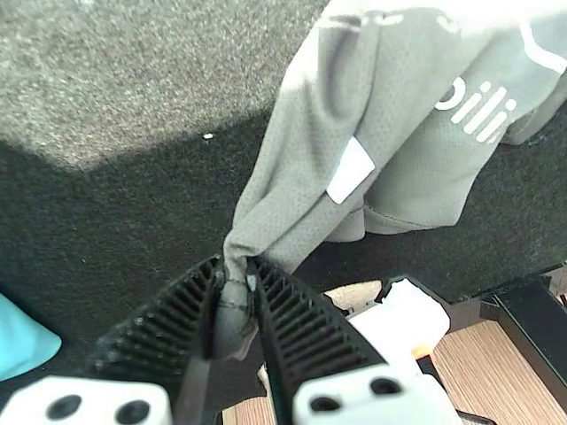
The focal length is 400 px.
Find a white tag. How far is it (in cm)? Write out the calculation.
Pixel: (355, 166)
Edge pixels: (327, 191), (364, 151)
Size in pixels = sqrt((364 - 327)^2 + (191 - 151)^2) = 54 px
True size: about 1.8 cm
Distance = focal length * true size / size in pixels = 400 * 1.8 / 54 = 13.3 cm
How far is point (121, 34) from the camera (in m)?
0.14
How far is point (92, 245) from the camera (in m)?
0.20
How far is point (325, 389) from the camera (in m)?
0.08
